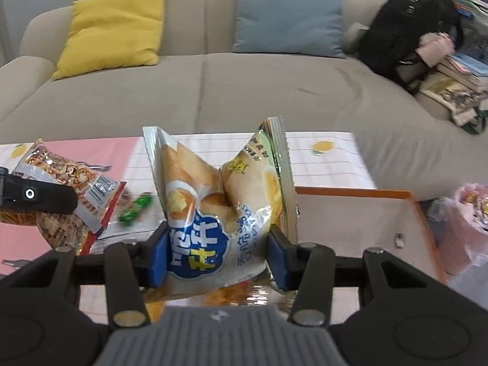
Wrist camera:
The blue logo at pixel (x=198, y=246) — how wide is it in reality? approximately 0.9 inches
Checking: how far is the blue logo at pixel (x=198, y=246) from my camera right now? approximately 4.5 inches
